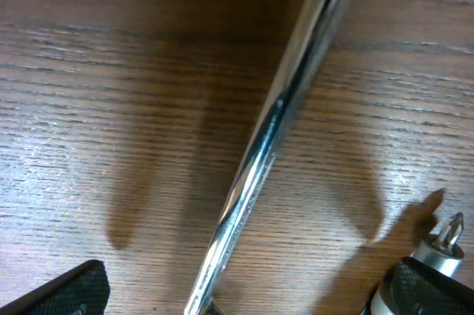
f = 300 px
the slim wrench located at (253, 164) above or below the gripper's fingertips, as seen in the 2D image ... above
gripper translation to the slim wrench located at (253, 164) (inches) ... right 0.0, up 1.5, forward 0.0
